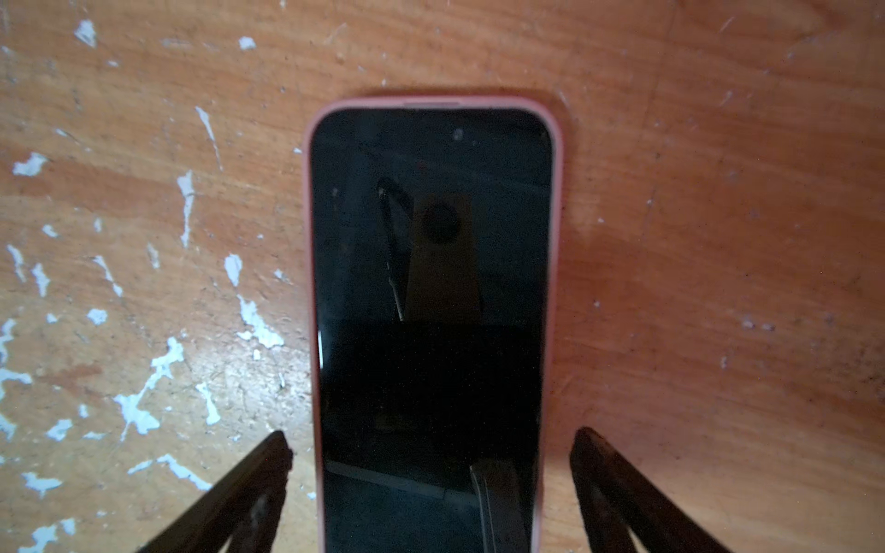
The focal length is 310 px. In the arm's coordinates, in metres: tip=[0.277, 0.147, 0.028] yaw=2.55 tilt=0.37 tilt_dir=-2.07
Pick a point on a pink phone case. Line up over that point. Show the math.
Pink phone case: at (416, 102)
Going straight down, the gripper lands at: (429, 428)
Error right in the image ≈ -0.003 m
Error up in the image ≈ 0.094 m
Image right, in the arm's axes = (cos(yaw), sin(yaw)) = (cos(2.55), sin(2.55)) = (-0.830, 0.558)
Image up, in the arm's axes = (-sin(yaw), cos(yaw)) = (-0.558, -0.830)
Move = error right · image right + error up · image up = -0.003 · (-0.830, 0.558) + 0.094 · (-0.558, -0.830) = (-0.050, -0.080) m
Target = tip + move = (0.277, 0.147) + (-0.050, -0.080) = (0.227, 0.067) m
Distance to move = √((-0.050)² + (-0.080)²) = 0.094 m
Lined up before the move (within 0.02 m)? 0.094 ≥ 0.02, so no
